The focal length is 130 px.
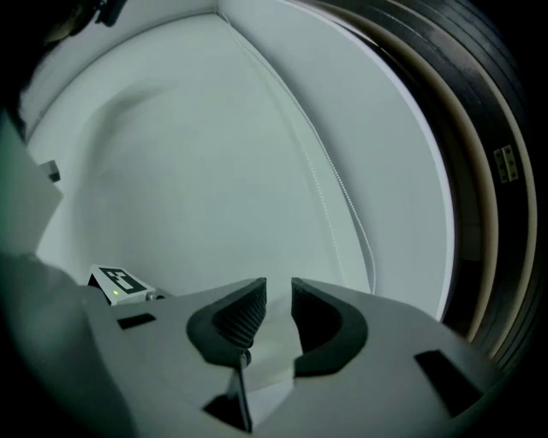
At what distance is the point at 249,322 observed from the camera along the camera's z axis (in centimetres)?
7.7

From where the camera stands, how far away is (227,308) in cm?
5.8

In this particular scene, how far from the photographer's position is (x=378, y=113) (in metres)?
0.182

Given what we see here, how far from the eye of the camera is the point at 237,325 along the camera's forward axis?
6.5cm

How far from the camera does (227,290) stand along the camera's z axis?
7.9cm
